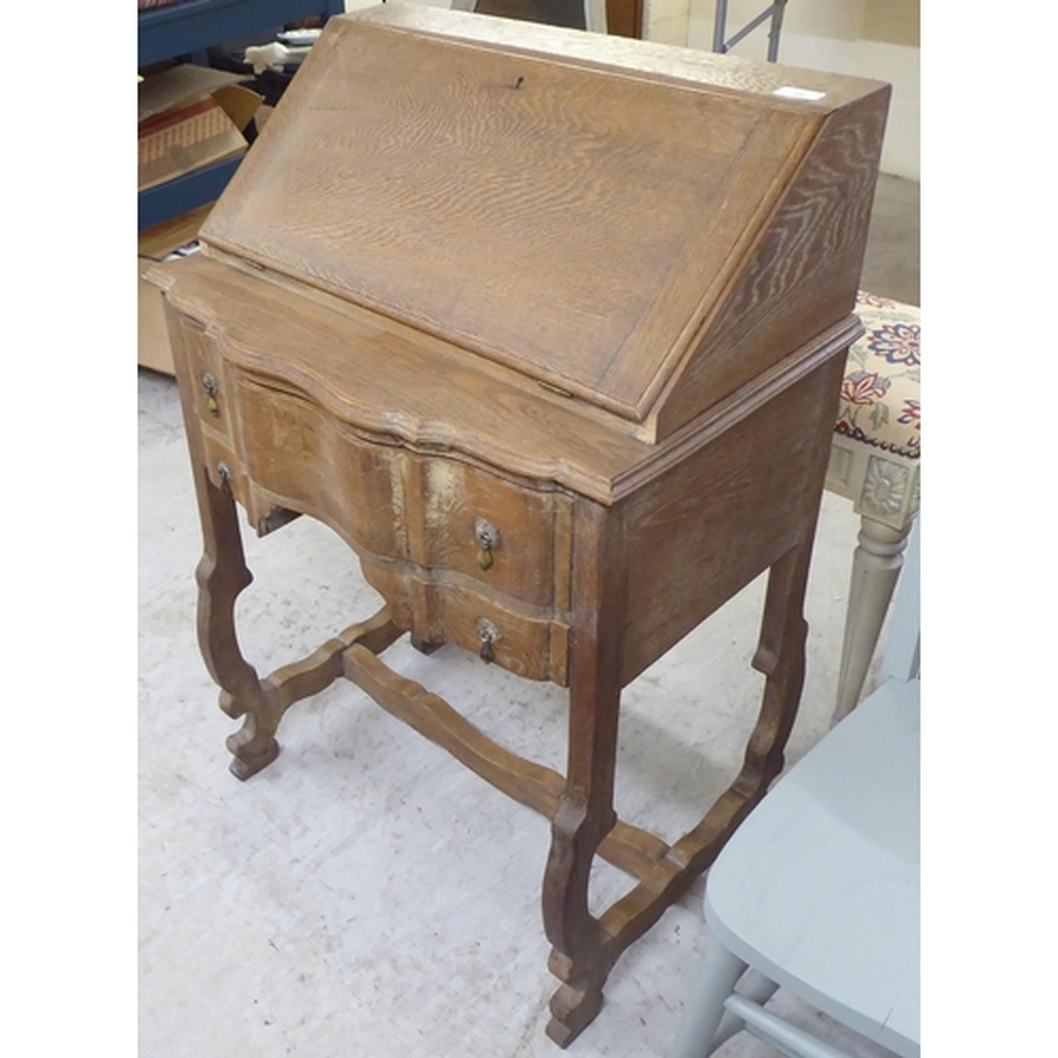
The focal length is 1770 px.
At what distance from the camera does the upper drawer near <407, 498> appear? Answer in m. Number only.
2.098
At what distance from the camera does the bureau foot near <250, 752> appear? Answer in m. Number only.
2.761
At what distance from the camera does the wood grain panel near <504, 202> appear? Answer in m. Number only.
2.141
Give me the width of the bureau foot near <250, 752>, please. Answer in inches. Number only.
3.0
